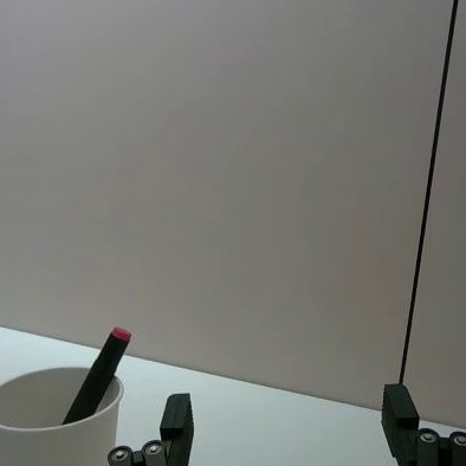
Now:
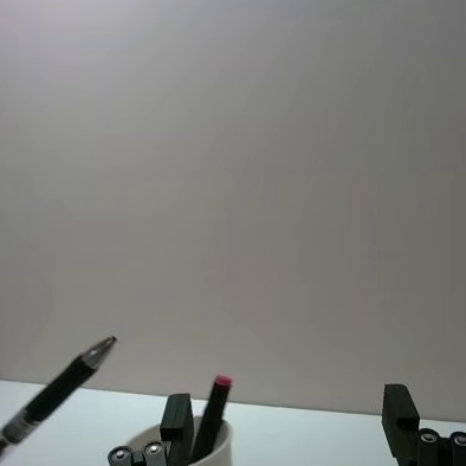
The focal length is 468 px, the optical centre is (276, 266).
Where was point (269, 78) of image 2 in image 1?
[223, 15]
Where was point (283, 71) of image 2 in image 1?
[240, 11]
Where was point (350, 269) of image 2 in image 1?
[270, 237]
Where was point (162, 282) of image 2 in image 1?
[62, 213]
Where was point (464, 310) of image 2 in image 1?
[372, 298]
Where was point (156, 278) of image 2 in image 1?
[55, 208]
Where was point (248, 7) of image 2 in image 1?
out of view
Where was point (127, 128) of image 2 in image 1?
[47, 29]
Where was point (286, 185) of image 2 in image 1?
[220, 136]
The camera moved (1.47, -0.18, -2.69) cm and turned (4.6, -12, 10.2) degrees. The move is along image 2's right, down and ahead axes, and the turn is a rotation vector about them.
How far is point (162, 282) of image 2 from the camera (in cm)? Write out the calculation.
In image 1: (62, 213)
Lens distortion: small
Without the rotation = (62, 213) rotated by (-4.6, 12, -10.2) degrees = (169, 281)
Parallax in x = 169 - 162 = 7 px, too small to triangulate
Depth by eye ~ 71.1 cm
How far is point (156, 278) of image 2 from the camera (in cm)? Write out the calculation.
In image 1: (55, 208)
Lens distortion: small
Without the rotation = (55, 208) rotated by (-4.6, 12, -10.2) degrees = (163, 277)
Parallax in x = 163 - 156 = 7 px, too small to triangulate
Depth by eye ~ 71.4 cm
